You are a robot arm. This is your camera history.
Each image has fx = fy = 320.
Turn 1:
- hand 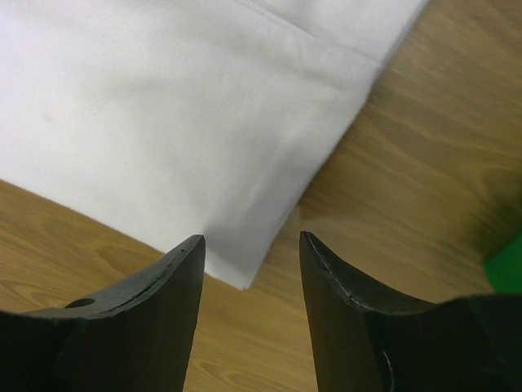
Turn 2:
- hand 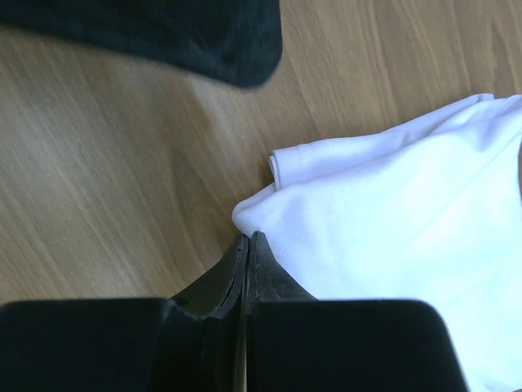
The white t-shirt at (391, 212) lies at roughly 17.1 centimeters from the camera.
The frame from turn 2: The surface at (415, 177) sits 17.0 centimeters from the camera.
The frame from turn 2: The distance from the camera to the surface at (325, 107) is 18.8 centimeters.
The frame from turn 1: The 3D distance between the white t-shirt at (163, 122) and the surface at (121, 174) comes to 3.8 centimeters.
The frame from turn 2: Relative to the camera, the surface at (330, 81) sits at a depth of 18.7 centimeters.
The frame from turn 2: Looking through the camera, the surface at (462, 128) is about 18.0 centimeters away.
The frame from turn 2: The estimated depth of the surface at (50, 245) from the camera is 16.3 centimeters.
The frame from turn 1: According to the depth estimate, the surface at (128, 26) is 12.7 centimeters from the camera.
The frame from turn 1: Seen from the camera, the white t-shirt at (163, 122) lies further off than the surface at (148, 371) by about 7.0 centimeters.
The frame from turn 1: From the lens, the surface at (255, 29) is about 12.2 centimeters away.
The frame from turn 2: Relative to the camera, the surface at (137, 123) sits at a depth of 16.5 centimeters.
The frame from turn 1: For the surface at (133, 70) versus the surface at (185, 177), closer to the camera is the surface at (133, 70).
